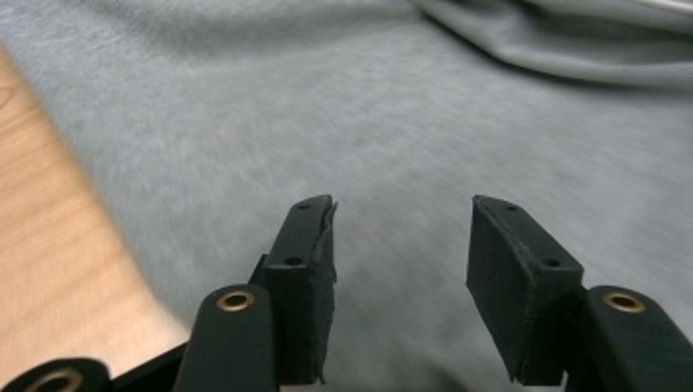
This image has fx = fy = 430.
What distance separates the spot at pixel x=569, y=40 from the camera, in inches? Around 6 in
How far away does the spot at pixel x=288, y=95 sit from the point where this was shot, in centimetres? Around 16 cm
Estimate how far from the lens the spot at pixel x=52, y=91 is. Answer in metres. Around 0.17 m
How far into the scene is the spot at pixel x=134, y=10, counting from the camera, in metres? Around 0.18 m
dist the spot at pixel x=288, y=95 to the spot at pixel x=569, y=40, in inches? Around 4 in
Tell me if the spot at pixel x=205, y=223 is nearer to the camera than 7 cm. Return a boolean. False
